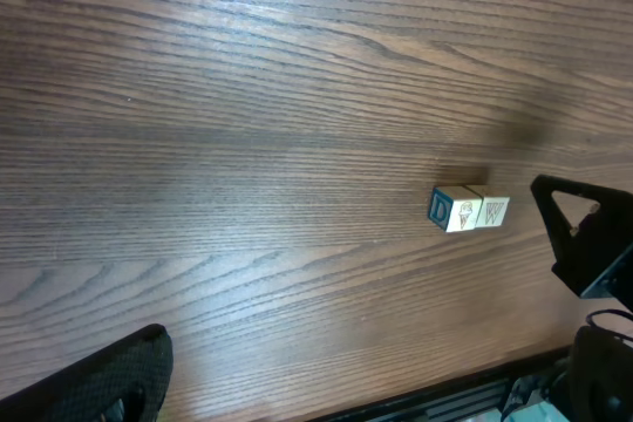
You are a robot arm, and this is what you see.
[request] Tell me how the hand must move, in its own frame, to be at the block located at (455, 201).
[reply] right 2.9 in; down 2.1 in; forward 8.2 in
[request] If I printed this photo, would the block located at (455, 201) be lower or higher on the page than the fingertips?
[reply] higher
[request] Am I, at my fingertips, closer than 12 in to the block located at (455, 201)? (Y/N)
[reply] Y
